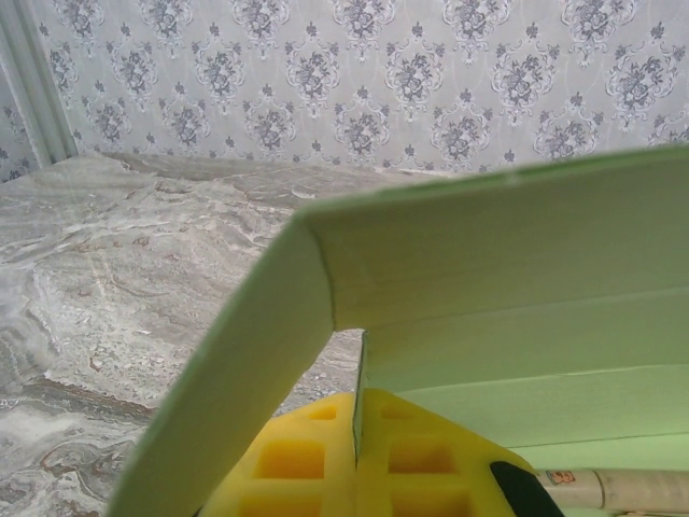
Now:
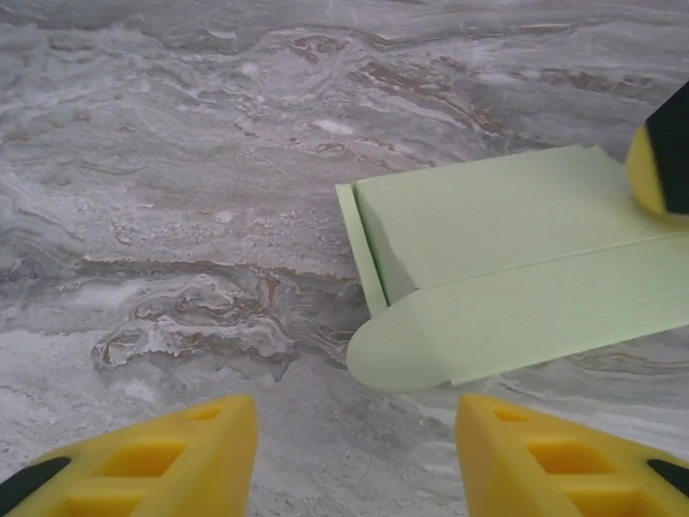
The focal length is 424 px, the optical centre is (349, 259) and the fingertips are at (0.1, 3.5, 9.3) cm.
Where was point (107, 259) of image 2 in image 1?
[64, 380]
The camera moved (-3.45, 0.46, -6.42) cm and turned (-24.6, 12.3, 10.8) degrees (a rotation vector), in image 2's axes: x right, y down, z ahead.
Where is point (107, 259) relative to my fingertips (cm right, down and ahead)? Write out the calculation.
Match in image 1: (64, 380)
Lens distortion: small
With the camera's turn undone = (64, 380) rotated by (24.6, -12.3, -10.8) degrees = (-53, 266)
Disparity in x = -53 - 107 = -160 px
Pixels from centre = -53 - 349 = -402 px
Depth = (focal length * move right - pixels from centre * move ahead) / disparity = (424 * (-3.45) - (-402) * (-6.42)) / (-160) = (-1462.8 - 2580.84) / (-160) = -4043.64 / (-160) = 25.3 cm
Right of the camera ≈ -14.7 cm
Down from the camera ≈ 0.0 cm
Offset = (right, down, depth) - fingertips = (-14.7, 0.0, 25.3) - (0.1, 3.5, 9.3) = (-14.8, -3.5, 16.0) cm
Would closing now pinch that exact spot? no
